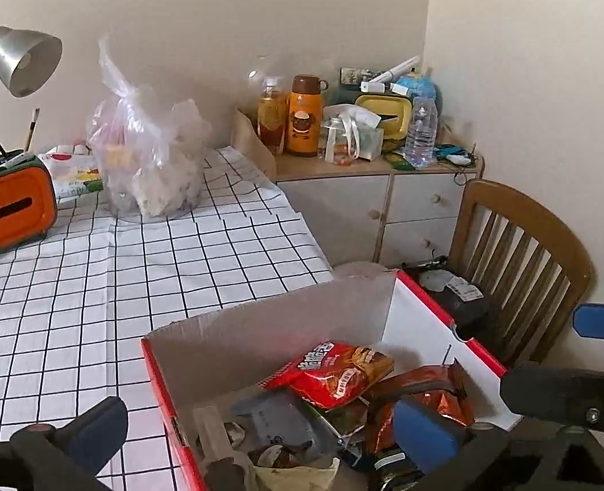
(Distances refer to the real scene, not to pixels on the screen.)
<question>Distance of pixel (85, 247) relative to pixel (80, 356)?</question>
<answer>approximately 261 mm</answer>
<question>How far is pixel (85, 247) beyond pixel (80, 356) as seen from the camera?</question>
<answer>approximately 203 mm</answer>
<question>Checking: how far is pixel (450, 189) from my camera right now?</question>
<answer>approximately 1071 mm</answer>
<question>Estimate the distance between the camera and pixel (304, 126).</question>
<answer>approximately 960 mm</answer>
<question>Which one is closer up, pixel (176, 135) or pixel (40, 458)?</question>
<answer>pixel (40, 458)</answer>
<question>camera to pixel (330, 96) distance pls</question>
<answer>approximately 1101 mm</answer>
